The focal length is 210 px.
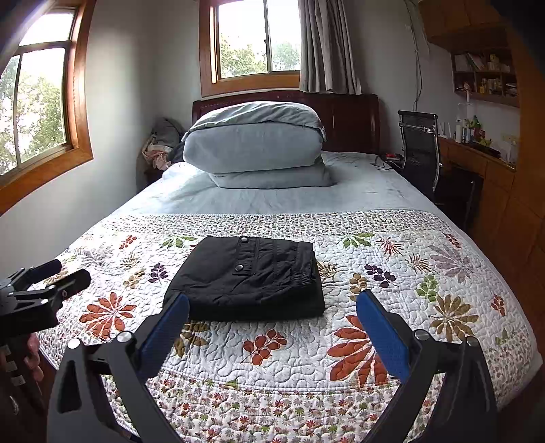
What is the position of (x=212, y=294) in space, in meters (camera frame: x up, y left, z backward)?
(-0.116, 0.112, -0.369)

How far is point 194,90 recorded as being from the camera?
168.5cm

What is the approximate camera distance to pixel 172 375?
0.275m

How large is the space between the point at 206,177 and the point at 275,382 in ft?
3.649

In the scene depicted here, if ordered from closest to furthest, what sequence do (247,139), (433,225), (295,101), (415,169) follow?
(433,225) → (247,139) → (415,169) → (295,101)

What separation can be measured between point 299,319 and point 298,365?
10.1 centimetres

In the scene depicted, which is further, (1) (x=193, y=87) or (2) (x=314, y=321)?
(1) (x=193, y=87)

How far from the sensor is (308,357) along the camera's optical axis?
0.306m

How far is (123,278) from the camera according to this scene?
487mm

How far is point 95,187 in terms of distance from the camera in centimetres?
117.8

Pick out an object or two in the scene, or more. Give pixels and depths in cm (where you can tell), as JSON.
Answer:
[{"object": "worktop", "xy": [476, 153]}, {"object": "wall shelf", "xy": [484, 78]}, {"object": "black chair", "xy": [419, 143], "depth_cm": 105.8}, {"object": "bed", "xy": [392, 194], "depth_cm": 87.9}]

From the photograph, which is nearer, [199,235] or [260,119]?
[199,235]

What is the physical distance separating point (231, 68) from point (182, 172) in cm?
140.8

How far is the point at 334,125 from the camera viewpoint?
1.662 m

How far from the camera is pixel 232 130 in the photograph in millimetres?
920

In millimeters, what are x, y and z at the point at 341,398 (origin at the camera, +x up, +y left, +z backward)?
(-256, -107, -234)

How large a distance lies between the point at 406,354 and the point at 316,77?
1.991m

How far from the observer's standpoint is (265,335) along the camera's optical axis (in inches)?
14.10
